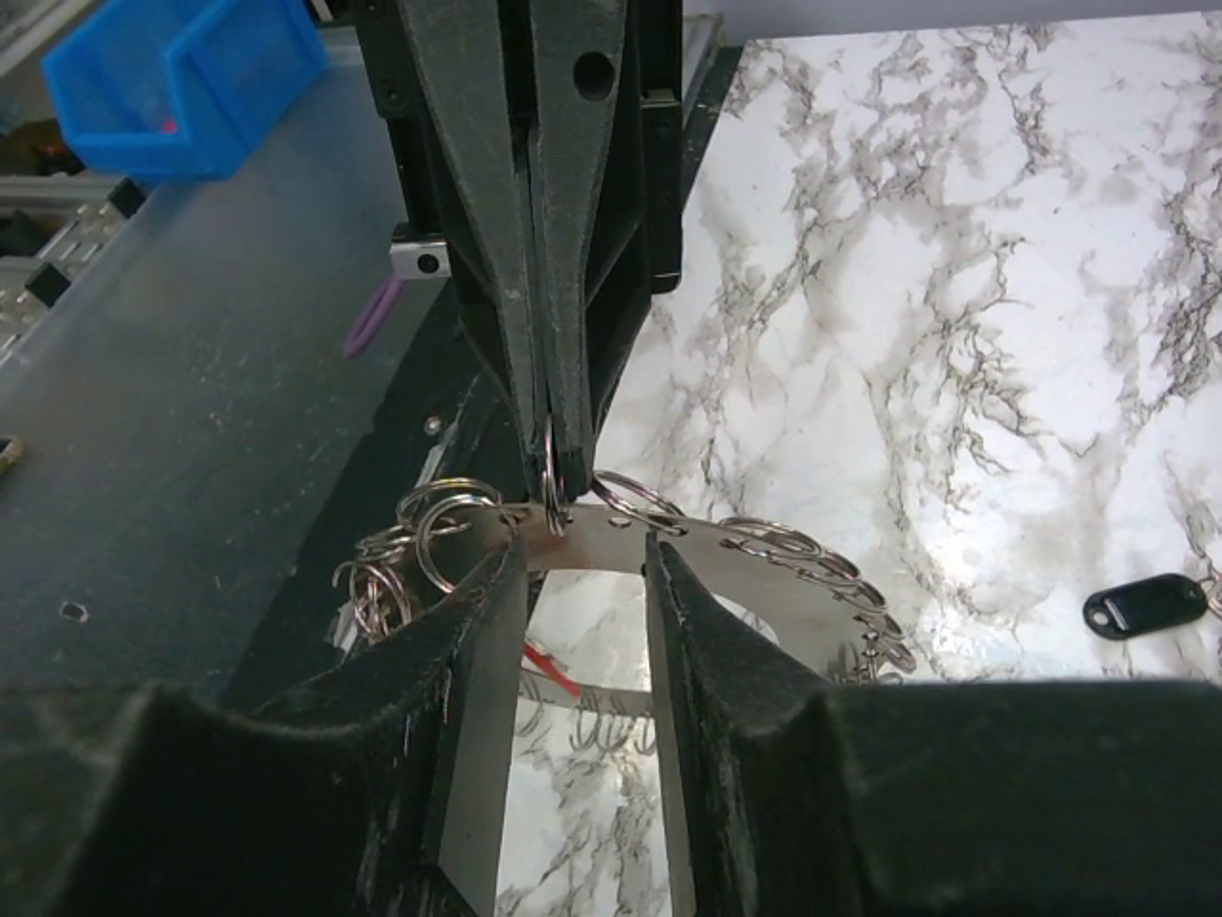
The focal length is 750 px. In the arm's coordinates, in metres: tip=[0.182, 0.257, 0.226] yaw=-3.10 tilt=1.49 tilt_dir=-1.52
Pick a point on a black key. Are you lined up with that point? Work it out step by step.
Black key: pixel (1169, 600)
Where the gripper would land if lowered vertically: (700, 790)
Gap right in the picture ≈ 0.208 m
Gap up in the picture ≈ 0.062 m
Picture right, in the arm's axes = (cos(yaw), sin(yaw)) = (cos(-3.10), sin(-3.10)) = (-0.999, -0.042)
Picture up, in the arm's axes = (-sin(yaw), cos(yaw)) = (0.042, -0.999)
Move = gap right × picture right + gap up × picture up = 0.208 × (-0.999, -0.042) + 0.062 × (0.042, -0.999) = (-0.205, -0.071) m
Target = tip + move = (0.182, 0.257) + (-0.205, -0.071) = (-0.023, 0.186) m
Length of the move = √((-0.205)² + (-0.071)²) = 0.217 m
Lined up (within 0.02 m)? 0.217 ≥ 0.02, so no
